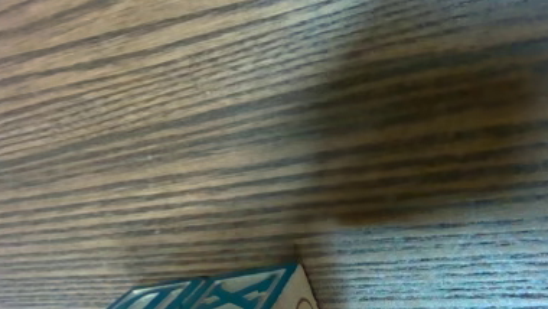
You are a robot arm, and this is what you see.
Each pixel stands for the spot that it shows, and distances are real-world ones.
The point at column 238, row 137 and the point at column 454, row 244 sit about 0.058 meters from each other.
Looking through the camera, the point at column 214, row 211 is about 0.129 meters away.
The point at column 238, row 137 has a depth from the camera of 0.120 meters.
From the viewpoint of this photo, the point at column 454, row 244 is 0.108 meters away.
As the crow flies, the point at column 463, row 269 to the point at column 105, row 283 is 0.109 meters.
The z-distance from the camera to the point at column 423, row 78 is 0.101 meters.
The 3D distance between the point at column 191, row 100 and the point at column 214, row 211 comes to 0.031 meters.
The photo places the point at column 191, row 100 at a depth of 0.122 meters.
